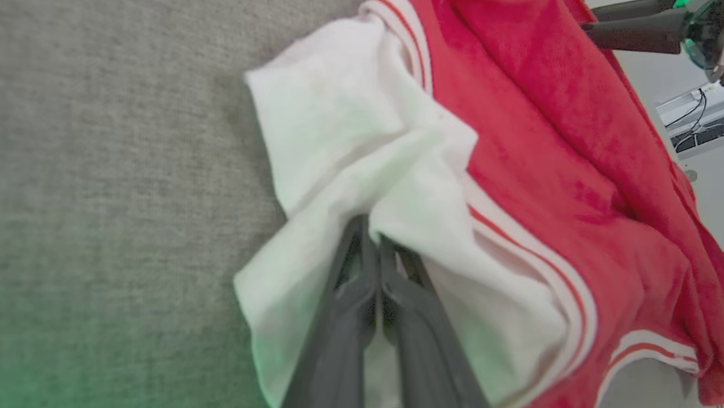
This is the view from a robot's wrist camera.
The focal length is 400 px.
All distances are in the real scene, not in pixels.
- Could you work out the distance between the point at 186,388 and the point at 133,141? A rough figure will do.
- 49 millimetres
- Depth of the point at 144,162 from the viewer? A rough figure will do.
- 81 millimetres
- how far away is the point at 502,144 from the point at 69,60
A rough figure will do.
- 150 millimetres
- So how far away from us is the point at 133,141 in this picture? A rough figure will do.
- 80 millimetres
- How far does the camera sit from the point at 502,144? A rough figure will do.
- 169 millimetres
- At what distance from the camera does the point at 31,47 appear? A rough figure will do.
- 72 millimetres
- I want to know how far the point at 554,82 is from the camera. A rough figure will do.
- 185 millimetres
